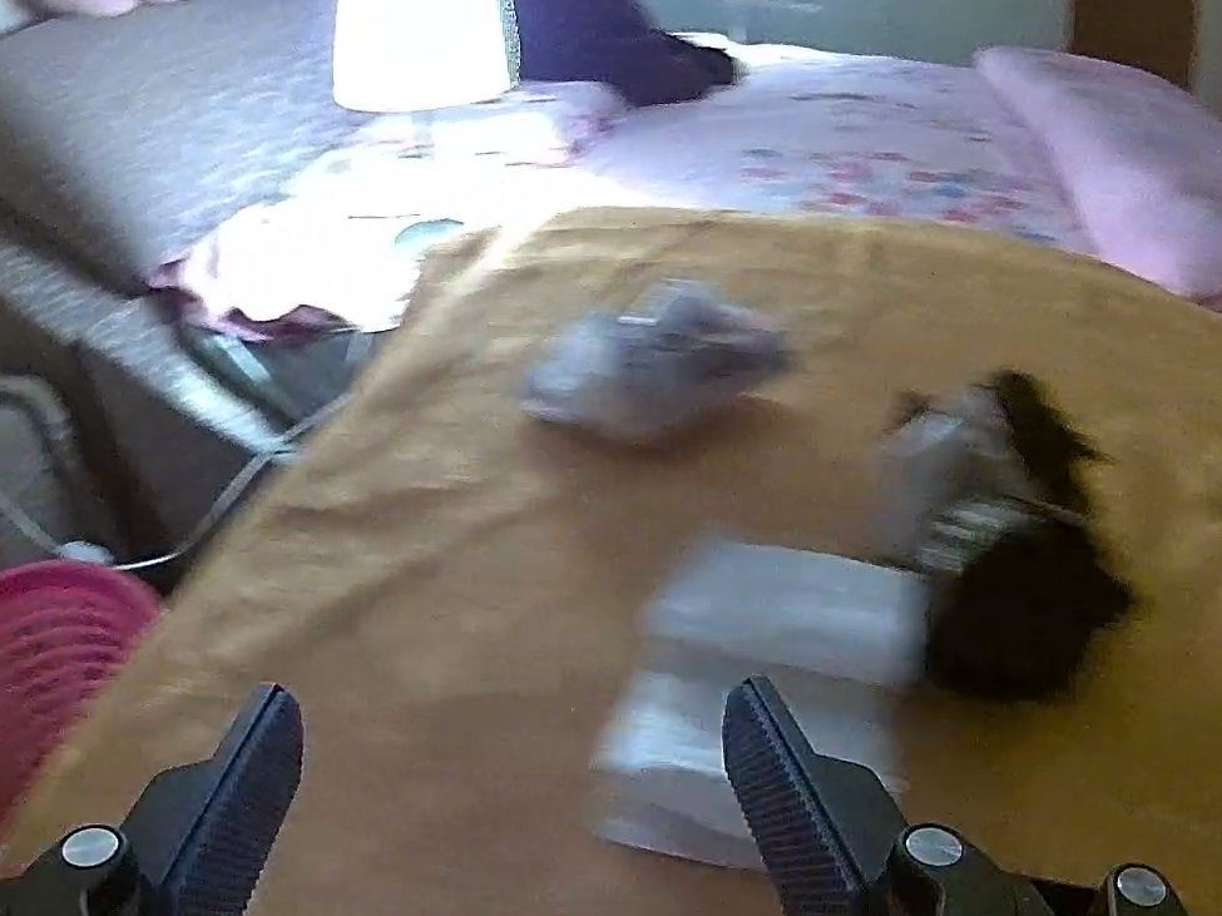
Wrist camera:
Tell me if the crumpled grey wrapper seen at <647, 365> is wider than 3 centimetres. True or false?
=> true
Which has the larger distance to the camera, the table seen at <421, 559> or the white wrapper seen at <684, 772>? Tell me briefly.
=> That would be the table.
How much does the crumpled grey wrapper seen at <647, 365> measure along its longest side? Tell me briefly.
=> I'd say 8.8 centimetres.
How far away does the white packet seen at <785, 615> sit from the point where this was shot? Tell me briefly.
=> Close to 17.1 centimetres.
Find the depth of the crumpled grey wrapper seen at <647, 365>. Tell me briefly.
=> 23.2 centimetres.
